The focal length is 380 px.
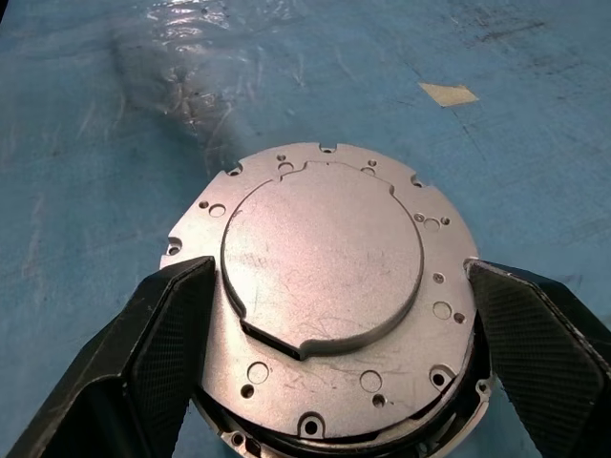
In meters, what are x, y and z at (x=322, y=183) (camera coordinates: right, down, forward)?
(0.006, -0.013, 0.109)

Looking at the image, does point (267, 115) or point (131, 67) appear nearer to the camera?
point (267, 115)

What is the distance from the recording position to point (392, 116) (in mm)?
209

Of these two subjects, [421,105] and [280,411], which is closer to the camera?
[280,411]

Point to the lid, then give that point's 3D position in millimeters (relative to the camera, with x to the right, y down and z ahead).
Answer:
[323,257], at (6, 7, 94)

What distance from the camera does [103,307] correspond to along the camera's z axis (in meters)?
0.144

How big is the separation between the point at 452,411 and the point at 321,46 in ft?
0.801

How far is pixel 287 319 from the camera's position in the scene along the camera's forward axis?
8.4 centimetres

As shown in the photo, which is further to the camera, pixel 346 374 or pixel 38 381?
pixel 38 381

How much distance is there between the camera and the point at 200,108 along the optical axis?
0.724ft

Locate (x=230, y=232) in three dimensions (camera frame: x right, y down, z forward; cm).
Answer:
(-1.8, 0.1, 9.9)

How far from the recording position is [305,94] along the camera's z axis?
0.225 metres

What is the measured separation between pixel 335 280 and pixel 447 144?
13.5 centimetres

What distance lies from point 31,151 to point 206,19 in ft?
0.544

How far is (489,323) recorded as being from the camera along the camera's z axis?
8.7cm

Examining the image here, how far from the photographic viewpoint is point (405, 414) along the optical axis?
7.7 centimetres

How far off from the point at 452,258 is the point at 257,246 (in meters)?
0.052

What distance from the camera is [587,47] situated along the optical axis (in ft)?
0.812
